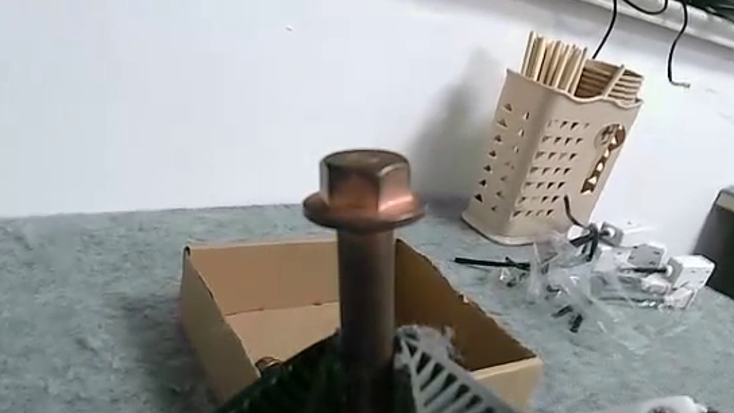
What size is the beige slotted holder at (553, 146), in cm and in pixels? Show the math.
Actual size ≈ 15.3 cm
Edge pixels: (526, 242), (572, 96)
Size in the image = √((572 - 526)² + (242 - 96)²) = 153 px
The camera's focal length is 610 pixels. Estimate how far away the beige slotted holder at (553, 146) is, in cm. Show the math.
Depth = focal length × actual size / size in the image = 610 × 15.3 / 153 = 61.0 cm
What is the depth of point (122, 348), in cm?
33.8
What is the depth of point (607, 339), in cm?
48.3
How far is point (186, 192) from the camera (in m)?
0.51
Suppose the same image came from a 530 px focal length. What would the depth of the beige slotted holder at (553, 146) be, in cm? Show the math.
Depth = focal length × actual size / size in the image = 530 × 15.3 / 153 = 53.0 cm
